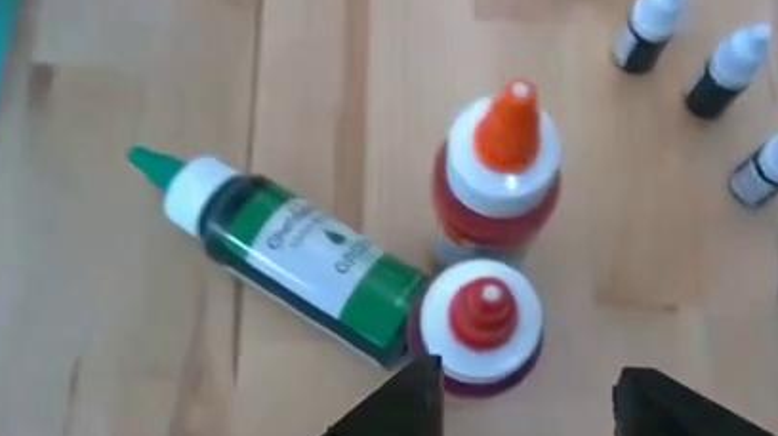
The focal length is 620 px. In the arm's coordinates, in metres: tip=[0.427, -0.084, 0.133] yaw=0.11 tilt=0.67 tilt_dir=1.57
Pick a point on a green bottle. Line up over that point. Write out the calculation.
Green bottle: at (288, 259)
Spot straight below the gripper: (481, 433)
Error right in the image ≈ -0.065 m
Error up in the image ≈ 0.051 m
Image right, in the arm's axes = (cos(yaw), sin(yaw)) = (cos(0.11), sin(0.11)) = (0.994, 0.110)
Image up, in the arm's axes = (-sin(yaw), cos(yaw)) = (-0.110, 0.994)
Move = error right × image right + error up × image up = -0.065 × (0.994, 0.110) + 0.051 × (-0.110, 0.994) = (-0.070, 0.044) m
New position = tip + move = (0.427, -0.084) + (-0.070, 0.044) = (0.357, -0.040) m
Length of the move = √((-0.070)² + 0.044²) = 0.083 m
Lined up to begin with (within 0.02 m)? 0.083 ≥ 0.02, so no
